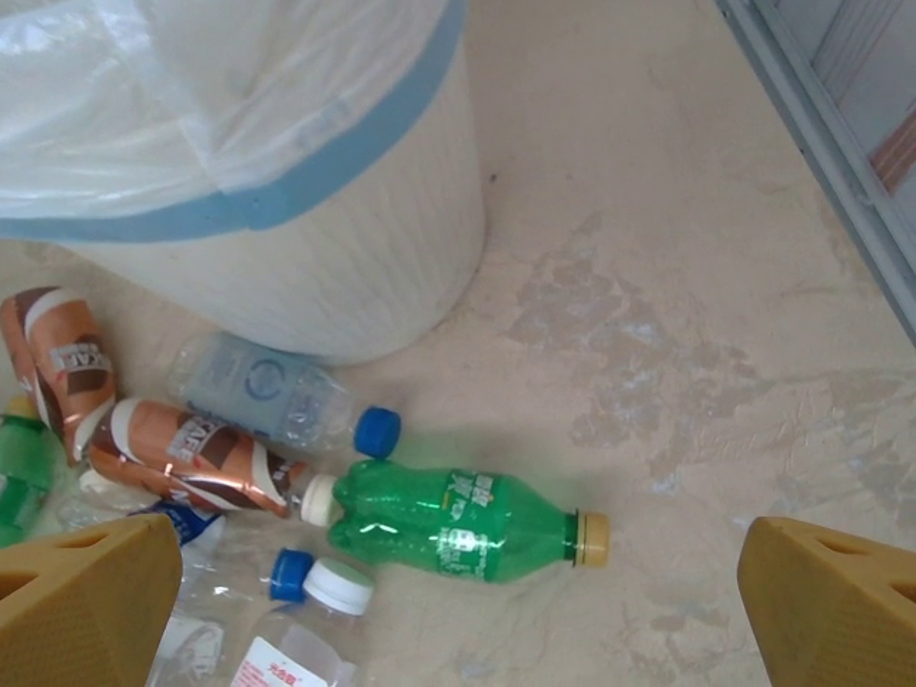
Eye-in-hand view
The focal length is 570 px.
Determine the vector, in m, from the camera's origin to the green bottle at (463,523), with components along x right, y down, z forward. [0.005, 0.099, 0.306]
